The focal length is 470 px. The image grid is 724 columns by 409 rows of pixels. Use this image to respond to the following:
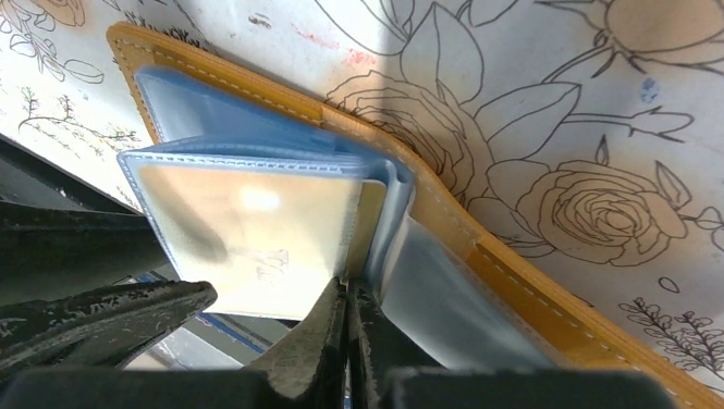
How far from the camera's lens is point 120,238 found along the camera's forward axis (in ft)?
0.415

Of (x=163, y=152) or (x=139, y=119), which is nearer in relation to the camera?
(x=163, y=152)

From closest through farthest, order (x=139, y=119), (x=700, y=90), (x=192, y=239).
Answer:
(x=700, y=90) → (x=192, y=239) → (x=139, y=119)

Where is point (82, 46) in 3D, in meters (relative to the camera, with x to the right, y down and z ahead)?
(-0.082, -0.047, 0.138)

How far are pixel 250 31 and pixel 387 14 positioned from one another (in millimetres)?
33

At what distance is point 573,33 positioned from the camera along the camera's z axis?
68mm

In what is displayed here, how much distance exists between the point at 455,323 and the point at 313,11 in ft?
0.238

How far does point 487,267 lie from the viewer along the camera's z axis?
8.9cm

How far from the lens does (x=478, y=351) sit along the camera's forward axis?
105 mm

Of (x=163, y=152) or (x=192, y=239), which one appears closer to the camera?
(x=163, y=152)

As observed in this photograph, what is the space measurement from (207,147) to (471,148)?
2.24 inches

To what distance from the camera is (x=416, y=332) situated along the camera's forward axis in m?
0.124

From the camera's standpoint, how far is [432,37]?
80mm

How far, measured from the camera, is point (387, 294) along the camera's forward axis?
12.9 centimetres

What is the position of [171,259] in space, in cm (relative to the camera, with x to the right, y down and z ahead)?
(-5.6, 1.6, 13.6)

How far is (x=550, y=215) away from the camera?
94 millimetres

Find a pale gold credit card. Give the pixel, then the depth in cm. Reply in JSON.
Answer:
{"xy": [256, 236], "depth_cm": 12.4}

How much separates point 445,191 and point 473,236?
0.44 inches
